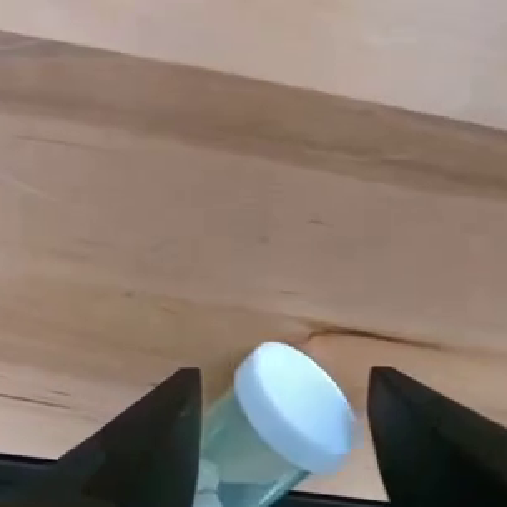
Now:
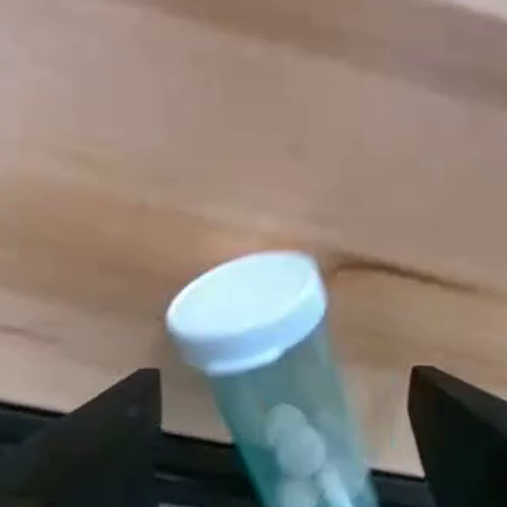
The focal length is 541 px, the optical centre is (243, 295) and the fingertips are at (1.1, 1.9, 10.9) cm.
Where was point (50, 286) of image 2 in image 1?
[57, 362]
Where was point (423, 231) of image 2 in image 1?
[389, 300]
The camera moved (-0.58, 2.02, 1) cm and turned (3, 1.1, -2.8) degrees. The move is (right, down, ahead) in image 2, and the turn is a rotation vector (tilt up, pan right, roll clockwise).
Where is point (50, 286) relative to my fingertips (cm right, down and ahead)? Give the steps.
Match in image 1: (57, 362)
Lens distortion: small
With the camera's turn undone = (57, 362) rotated by (-3, -1.1, 2.8) degrees = (40, 382)
Disparity in y = 382 - 286 = 96 px
Pixels from centre = 382 - 295 = 87 px
Depth = (focal length * move down - pixels from centre * move ahead) / disparity = (541 * 2.02 - 87 * 1) / 96 = (1092.82 - 87) / 96 = 1005.82 / 96 = 10.5 cm
Right of the camera = (x - centre x) * depth / focal length = (50 - 243) * 10.5 / 541 = -3.7 cm
Down from the camera = (y - centre y) * depth / focal length = (286 - 295) * 10.5 / 541 = -0.2 cm
From the fingertips = (right, down, depth) - fingertips = (-3.7, -0.2, 10.5) - (1.1, 1.9, 10.9) = (-4.8, -2.1, -0.4) cm
Is that point where the fingertips would close? no
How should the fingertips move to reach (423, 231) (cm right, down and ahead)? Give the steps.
Match in image 1: (389, 300)
Lens distortion: small
With the camera's turn undone = (389, 300) rotated by (-3, -1.1, 2.8) degrees = (377, 335)
Disparity in y = 335 - 231 = 104 px
Pixels from centre = 335 - 295 = 40 px
Depth = (focal length * move down - pixels from centre * move ahead) / disparity = (541 * 2.02 - 40 * 1) / 104 = (1092.82 - 40) / 104 = 1052.82 / 104 = 10.1 cm
Right of the camera = (x - centre x) * depth / focal length = (423 - 243) * 10.1 / 541 = 3.4 cm
Down from the camera = (y - centre y) * depth / focal length = (231 - 295) * 10.1 / 541 = -1.2 cm
From the fingertips = (right, down, depth) - fingertips = (3.4, -1.2, 10.1) - (1.1, 1.9, 10.9) = (2.3, -3.1, -0.8) cm
Is that point where the fingertips would close? no
